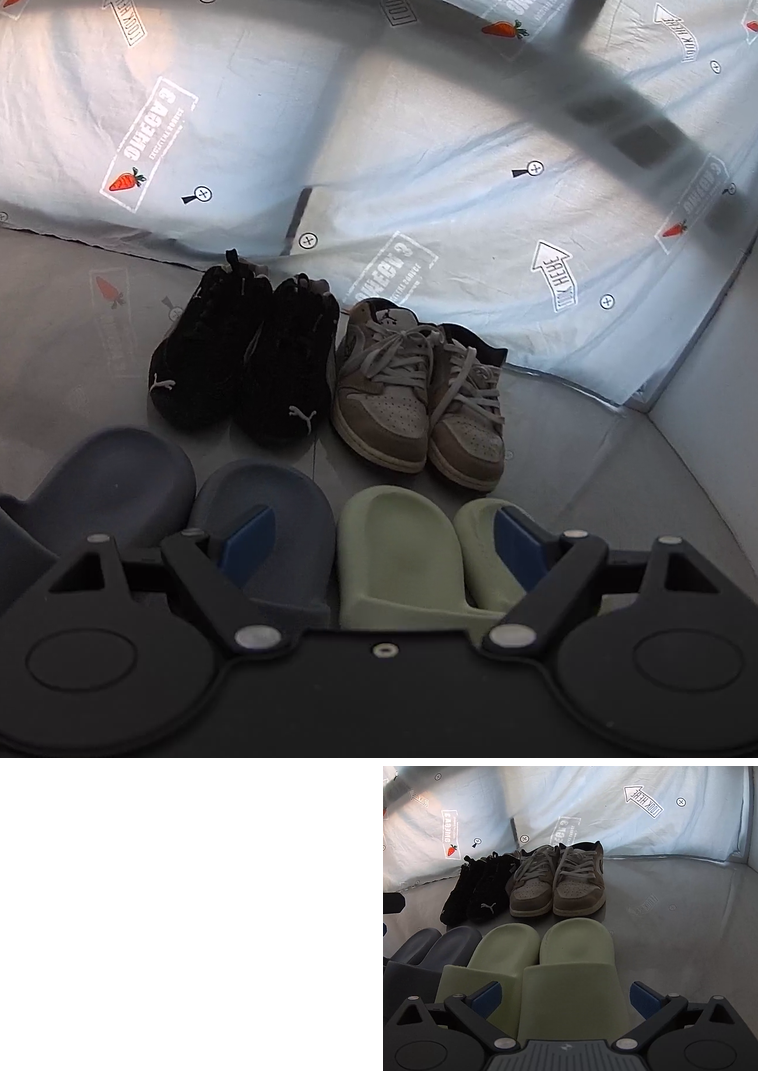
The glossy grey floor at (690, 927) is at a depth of 29 centimeters.
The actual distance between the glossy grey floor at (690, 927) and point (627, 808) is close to 41 centimeters.
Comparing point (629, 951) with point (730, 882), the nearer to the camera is point (629, 951).
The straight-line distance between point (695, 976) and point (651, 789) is 52 centimeters.
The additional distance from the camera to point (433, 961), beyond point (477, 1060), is 22 centimeters.
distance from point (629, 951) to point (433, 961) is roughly 29 centimeters
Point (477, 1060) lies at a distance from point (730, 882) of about 61 centimeters.
